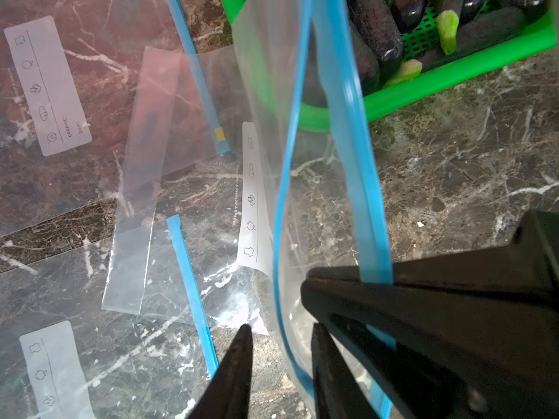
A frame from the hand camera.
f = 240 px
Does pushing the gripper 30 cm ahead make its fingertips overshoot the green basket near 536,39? yes
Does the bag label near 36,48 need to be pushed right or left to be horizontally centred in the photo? right
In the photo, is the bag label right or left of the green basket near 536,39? left
